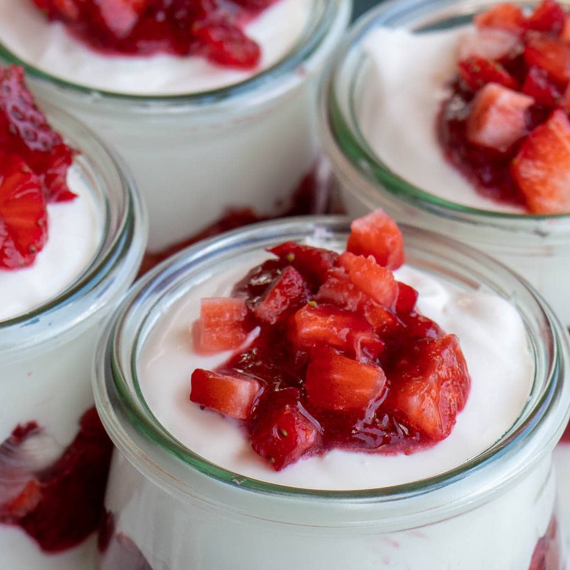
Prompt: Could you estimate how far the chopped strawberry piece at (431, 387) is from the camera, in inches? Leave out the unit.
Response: 10.5

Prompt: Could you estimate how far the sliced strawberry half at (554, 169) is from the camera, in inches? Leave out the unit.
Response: 12.4

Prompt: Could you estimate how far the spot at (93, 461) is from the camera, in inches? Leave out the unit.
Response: 12.4

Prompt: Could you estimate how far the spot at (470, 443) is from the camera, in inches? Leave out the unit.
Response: 10.6

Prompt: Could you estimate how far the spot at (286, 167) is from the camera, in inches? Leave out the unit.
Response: 14.3

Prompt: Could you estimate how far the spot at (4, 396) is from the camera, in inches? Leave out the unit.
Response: 11.5

